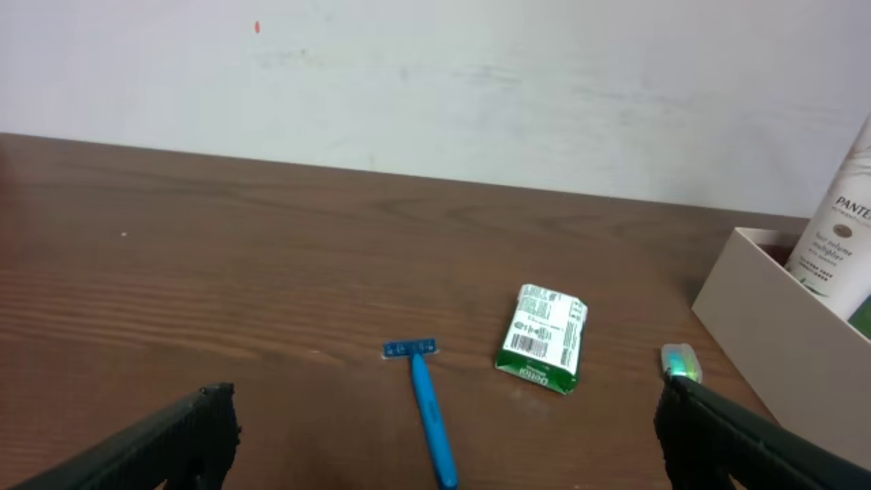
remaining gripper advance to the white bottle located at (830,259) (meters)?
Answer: 0.20
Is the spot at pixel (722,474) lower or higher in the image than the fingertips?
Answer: lower
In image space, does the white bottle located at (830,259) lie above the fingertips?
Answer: yes
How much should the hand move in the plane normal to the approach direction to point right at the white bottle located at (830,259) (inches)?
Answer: 11 right; 3 down
